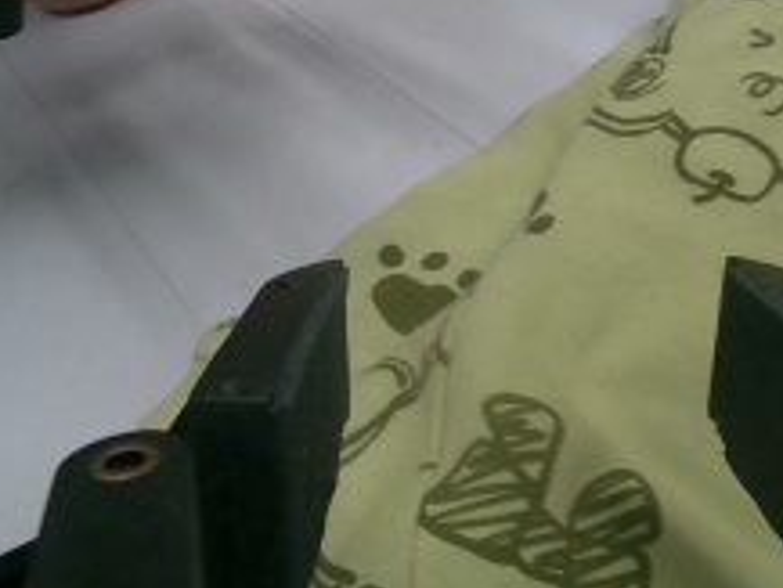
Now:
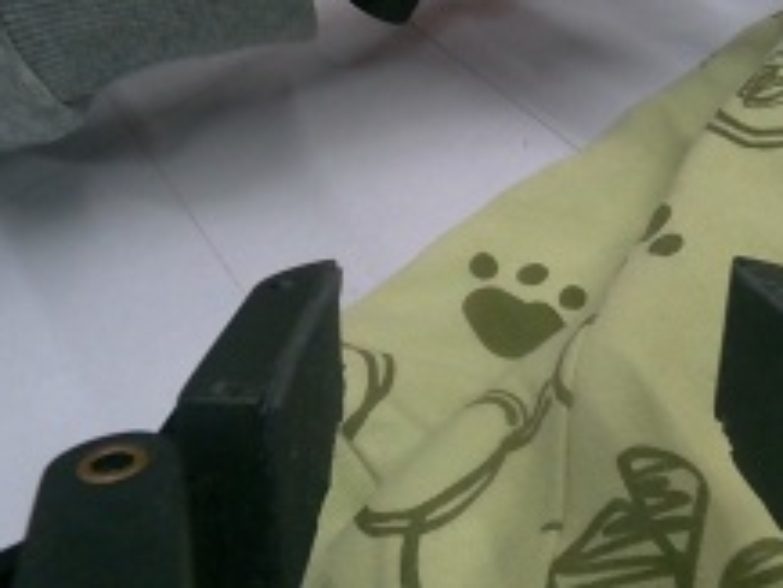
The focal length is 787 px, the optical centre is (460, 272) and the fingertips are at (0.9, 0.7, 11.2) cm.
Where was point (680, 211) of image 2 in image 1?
[555, 194]
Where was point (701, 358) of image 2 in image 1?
[564, 320]
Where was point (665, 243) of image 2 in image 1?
[540, 223]
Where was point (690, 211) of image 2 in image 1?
[565, 194]
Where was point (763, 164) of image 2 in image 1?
[629, 149]
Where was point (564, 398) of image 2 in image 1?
[442, 359]
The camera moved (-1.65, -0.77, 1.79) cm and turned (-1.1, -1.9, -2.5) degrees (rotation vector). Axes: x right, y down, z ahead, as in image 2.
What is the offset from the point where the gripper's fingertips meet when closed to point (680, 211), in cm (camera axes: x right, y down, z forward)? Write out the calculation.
In image 1: (555, 194)
Lens distortion: small
Corrected for the turn = (555, 194) rotated by (1.1, 1.9, 2.5) degrees = (585, 183)
Shift in x = 585 - 680 = -95 px
Pixels from centre = 585 - 460 = 125 px
Depth = (focal length · move right - pixels from centre · move ahead) / shift = (787 · (-1.65) - 125 · 1.79) / (-95) = (-1298.55 - 223.75) / (-95) = -1522.3 / (-95) = 16.0 cm
Right of the camera = (x - centre x) · depth / focal length = (680 - 460) · 16.0 / 787 = 4.5 cm
Down from the camera = (y - centre y) · depth / focal length = (211 - 272) · 16.0 / 787 = -1.2 cm
From the fingertips = (right, down, depth) - fingertips = (4.5, -1.2, 16.0) - (0.9, 0.7, 11.2) = (3.6, -1.9, 4.8) cm
Between the fingers? no
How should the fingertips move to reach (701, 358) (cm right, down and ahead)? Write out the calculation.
In image 1: (564, 320)
Lens distortion: small
Corrected for the turn = (564, 320) rotated by (1.1, 1.9, 2.5) degrees = (589, 310)
Shift in x = 589 - 701 = -112 px
Pixels from centre = 589 - 460 = 129 px
Depth = (focal length · move right - pixels from centre · move ahead) / shift = (787 · (-1.65) - 129 · 1.79) / (-112) = (-1298.55 - 230.91) / (-112) = -1529.46 / (-112) = 13.7 cm
Right of the camera = (x - centre x) · depth / focal length = (701 - 460) · 13.7 / 787 = 4.2 cm
Down from the camera = (y - centre y) · depth / focal length = (358 - 272) · 13.7 / 787 = 1.5 cm
From the fingertips = (right, down, depth) - fingertips = (4.2, 1.5, 13.7) - (0.9, 0.7, 11.2) = (3.3, 0.8, 2.5) cm
Between the fingers? no
